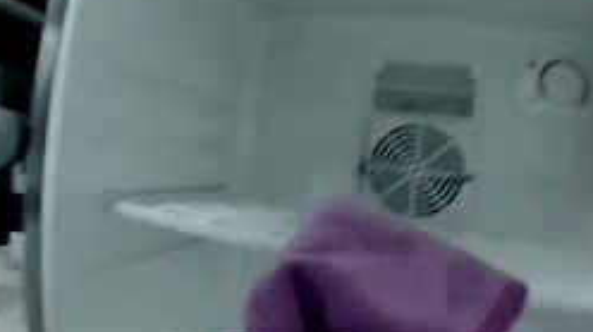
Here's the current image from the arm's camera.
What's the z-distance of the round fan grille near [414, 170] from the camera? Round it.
Its depth is about 12 inches.
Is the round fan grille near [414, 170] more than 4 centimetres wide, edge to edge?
yes
